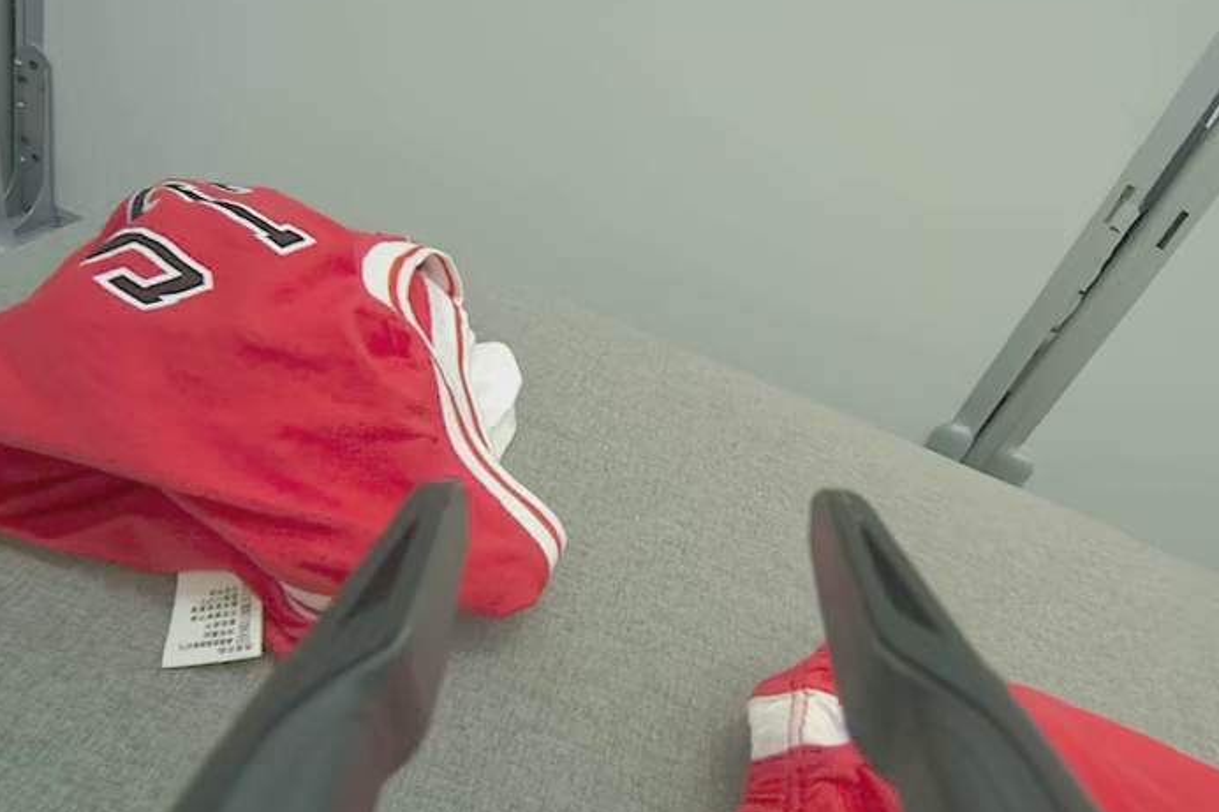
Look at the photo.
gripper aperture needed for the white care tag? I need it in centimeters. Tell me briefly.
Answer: That'd be about 2.6 cm.
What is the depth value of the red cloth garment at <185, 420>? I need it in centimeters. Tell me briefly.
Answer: The red cloth garment at <185, 420> sits about 22.0 cm away.
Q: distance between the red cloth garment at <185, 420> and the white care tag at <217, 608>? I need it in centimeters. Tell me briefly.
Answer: Roughly 5.5 cm in a straight line.
